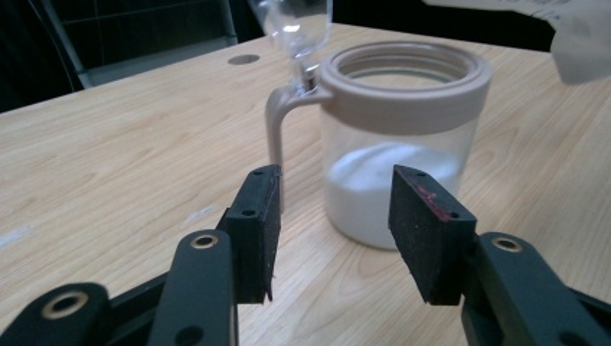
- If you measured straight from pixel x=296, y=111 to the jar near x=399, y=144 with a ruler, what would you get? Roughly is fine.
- ~20 centimeters
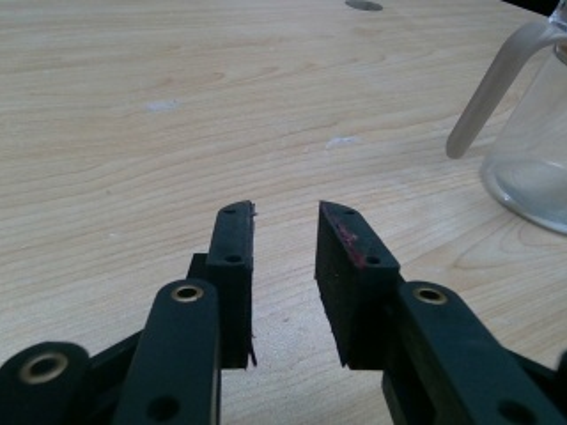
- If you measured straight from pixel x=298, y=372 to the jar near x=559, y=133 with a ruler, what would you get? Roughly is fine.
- ~17 centimeters
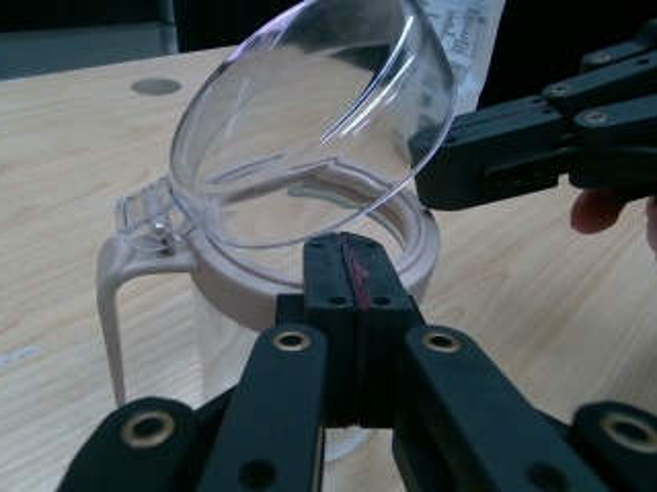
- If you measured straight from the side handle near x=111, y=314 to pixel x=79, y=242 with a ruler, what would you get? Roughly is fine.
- ~15 centimeters
